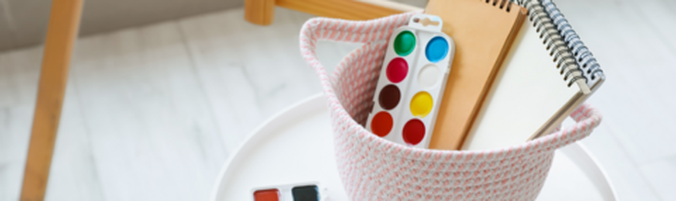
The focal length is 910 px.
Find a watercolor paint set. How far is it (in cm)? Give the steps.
Location: (411, 82)
Edges: (396, 142), (430, 16)
Size in pixels = √((430 − 396)² + (142 − 16)²) = 131 px
Actual size ≈ 13.9 cm
Distance = focal length × actual size / size in pixels = 910 × 13.9 / 131 = 96.6 cm
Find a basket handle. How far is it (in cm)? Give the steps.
Location: (344, 35)
Edges: (300, 51), (420, 11)
Size in pixels = √((420 − 300)² + (51 − 11)²) = 126 px
Actual size ≈ 13.1 cm
Distance = focal length × actual size / size in pixels = 910 × 13.1 / 126 = 94.6 cm
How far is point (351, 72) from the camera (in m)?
0.958
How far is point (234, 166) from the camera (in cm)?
105.0
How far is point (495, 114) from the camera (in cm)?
93.8
